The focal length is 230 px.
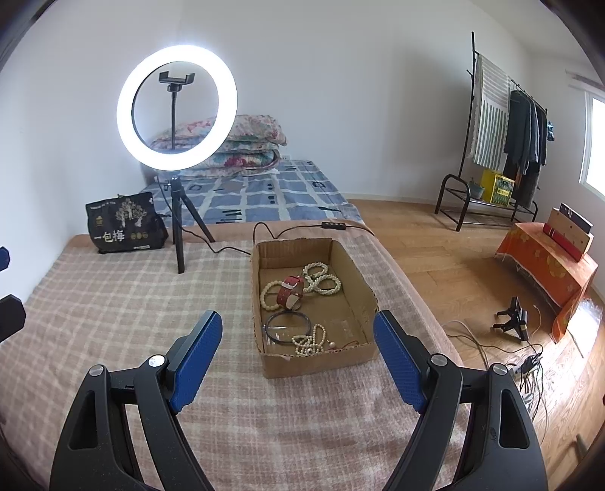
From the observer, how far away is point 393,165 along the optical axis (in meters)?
1.699

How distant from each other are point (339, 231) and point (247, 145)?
0.736 metres

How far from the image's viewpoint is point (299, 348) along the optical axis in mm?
312

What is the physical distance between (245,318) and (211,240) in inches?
10.61

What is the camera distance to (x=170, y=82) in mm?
288

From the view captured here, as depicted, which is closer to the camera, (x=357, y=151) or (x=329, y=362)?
(x=329, y=362)

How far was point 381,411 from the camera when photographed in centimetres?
23.2

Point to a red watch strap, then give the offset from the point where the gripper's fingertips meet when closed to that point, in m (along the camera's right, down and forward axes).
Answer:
(290,292), offset (-0.012, 0.026, 0.223)

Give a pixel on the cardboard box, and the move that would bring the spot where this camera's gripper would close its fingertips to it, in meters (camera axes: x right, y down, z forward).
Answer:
(313, 306), offset (0.026, 0.058, 0.261)

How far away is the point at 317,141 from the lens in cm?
155.3

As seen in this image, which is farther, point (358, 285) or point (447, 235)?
point (447, 235)

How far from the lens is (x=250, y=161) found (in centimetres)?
112.3

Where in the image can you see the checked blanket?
(113, 302)

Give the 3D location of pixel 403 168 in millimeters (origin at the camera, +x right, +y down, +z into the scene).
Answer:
(881, -691, 1715)

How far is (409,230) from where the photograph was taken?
4.635ft

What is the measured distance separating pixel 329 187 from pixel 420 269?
607 mm

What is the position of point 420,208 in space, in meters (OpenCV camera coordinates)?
(1.047, -0.362, 1.771)

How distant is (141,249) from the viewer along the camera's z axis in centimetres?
50.6

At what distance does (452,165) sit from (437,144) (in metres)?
0.286

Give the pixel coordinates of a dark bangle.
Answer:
[287,326]

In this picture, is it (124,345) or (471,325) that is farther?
(471,325)
